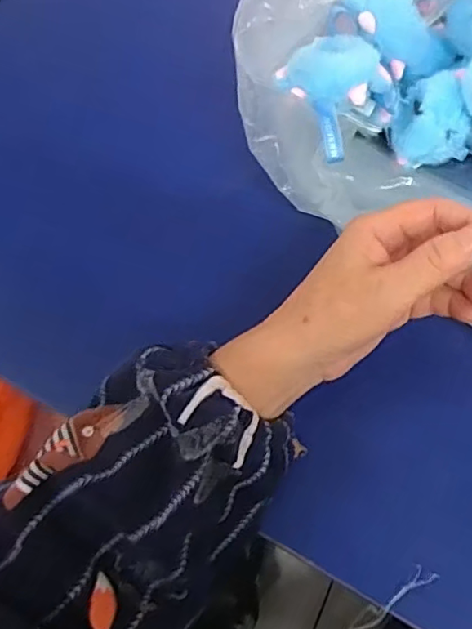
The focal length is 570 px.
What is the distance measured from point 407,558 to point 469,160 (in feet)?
0.864

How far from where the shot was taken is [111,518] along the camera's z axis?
0.982 feet

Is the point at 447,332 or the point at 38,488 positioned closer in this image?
the point at 38,488

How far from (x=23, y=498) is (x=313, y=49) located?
30.6 cm

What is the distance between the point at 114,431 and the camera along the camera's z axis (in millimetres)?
309

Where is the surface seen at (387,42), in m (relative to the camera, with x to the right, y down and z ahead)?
(0.099, -0.178, 0.356)

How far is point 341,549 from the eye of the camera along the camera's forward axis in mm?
326

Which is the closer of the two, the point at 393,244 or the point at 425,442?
the point at 393,244

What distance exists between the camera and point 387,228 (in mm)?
284

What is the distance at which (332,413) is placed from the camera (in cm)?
35.0

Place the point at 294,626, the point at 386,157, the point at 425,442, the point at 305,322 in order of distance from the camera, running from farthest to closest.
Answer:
the point at 294,626
the point at 386,157
the point at 425,442
the point at 305,322

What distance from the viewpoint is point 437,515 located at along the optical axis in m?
0.322

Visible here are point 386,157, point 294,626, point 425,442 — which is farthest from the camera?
point 294,626

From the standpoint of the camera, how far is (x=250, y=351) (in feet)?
0.966

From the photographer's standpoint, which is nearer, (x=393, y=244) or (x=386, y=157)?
(x=393, y=244)

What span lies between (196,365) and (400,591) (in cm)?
16.4

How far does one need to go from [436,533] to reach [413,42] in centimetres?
30.3

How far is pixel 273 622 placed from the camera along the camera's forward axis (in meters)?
0.790

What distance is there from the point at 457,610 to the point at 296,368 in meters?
0.156

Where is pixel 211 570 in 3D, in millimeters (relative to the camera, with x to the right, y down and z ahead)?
(-12, 139, 328)

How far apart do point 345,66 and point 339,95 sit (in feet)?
0.057

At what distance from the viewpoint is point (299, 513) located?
1.104ft

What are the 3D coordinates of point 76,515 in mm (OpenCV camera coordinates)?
(-76, 97, 299)
